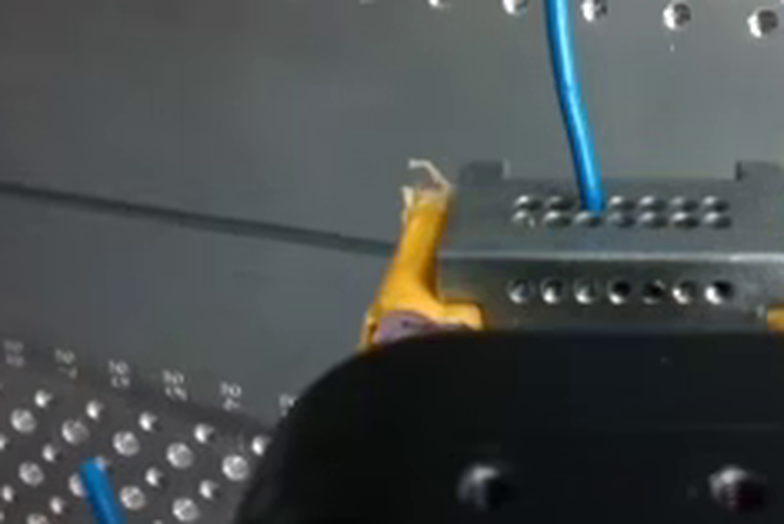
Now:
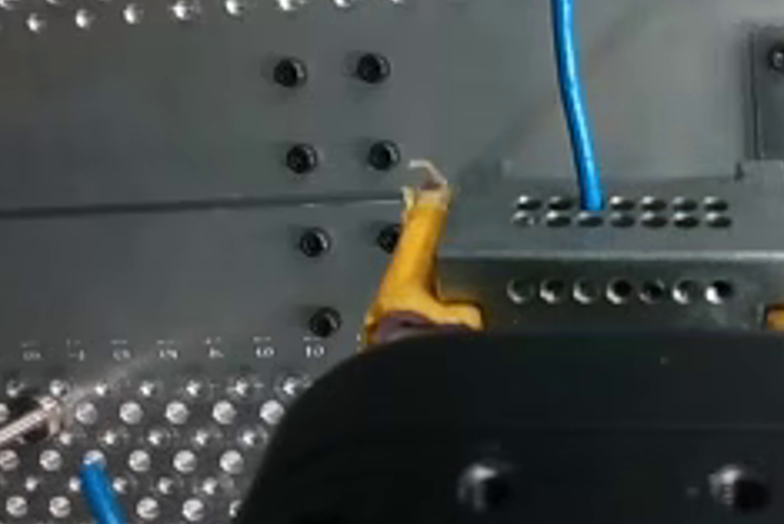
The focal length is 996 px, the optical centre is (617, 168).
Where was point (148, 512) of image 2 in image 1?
out of view
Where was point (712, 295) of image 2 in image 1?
moved
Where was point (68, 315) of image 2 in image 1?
hidden
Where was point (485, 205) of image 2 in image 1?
on the gripper
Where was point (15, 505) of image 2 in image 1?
out of view
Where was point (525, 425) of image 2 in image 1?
on the gripper
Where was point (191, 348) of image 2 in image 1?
out of view
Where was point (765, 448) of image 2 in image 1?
on the gripper
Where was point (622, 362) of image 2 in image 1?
on the gripper
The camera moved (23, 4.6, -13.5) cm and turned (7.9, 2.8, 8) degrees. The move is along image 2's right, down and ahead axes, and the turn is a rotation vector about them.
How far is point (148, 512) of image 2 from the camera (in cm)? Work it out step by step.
Match in image 1: out of view, so can't triangulate
Estimated depth ≈ 39.5 cm
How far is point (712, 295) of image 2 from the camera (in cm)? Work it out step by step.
Match in image 1: it moved, so can't triangulate
Estimated depth ≈ 11.8 cm
